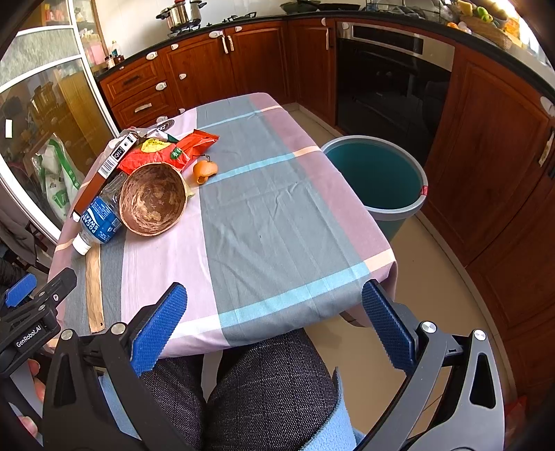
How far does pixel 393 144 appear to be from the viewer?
40.7 centimetres

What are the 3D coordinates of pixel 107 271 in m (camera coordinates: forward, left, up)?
(0.235, 0.243, -0.069)

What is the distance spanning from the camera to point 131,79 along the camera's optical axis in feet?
2.757

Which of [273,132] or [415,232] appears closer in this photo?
[273,132]

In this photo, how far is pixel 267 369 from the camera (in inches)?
7.80

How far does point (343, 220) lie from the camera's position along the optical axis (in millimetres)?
242

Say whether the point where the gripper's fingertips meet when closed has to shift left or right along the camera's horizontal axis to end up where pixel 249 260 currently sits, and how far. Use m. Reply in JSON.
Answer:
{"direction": "left", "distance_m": 0.028}

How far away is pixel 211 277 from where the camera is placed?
217 mm

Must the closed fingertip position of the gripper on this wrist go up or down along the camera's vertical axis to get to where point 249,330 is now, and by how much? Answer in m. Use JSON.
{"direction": "down", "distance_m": 0.064}

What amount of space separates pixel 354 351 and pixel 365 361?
0.162 ft

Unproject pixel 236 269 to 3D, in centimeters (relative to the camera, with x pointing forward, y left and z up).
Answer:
(22.1, 4.1, -4.9)

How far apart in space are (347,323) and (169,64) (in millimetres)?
1546

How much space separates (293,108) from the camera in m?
1.421

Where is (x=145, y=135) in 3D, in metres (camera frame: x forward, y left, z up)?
(0.293, 0.219, 0.149)

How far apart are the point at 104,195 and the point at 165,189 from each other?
103 mm

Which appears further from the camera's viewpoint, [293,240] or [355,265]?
[293,240]

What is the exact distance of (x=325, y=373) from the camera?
0.208m

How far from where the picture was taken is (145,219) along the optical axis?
0.268m

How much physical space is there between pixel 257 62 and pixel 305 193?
1287 millimetres

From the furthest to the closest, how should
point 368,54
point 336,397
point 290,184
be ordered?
point 368,54, point 290,184, point 336,397

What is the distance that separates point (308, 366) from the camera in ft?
0.666

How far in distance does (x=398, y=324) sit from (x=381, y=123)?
0.909 meters

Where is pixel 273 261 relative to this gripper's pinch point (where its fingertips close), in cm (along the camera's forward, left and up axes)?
(9.3, 0.3, -0.3)

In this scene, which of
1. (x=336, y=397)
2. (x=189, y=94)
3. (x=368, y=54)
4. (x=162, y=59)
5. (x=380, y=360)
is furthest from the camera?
(x=189, y=94)

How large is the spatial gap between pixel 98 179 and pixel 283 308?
0.348 meters

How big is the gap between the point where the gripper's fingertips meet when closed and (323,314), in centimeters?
9.2
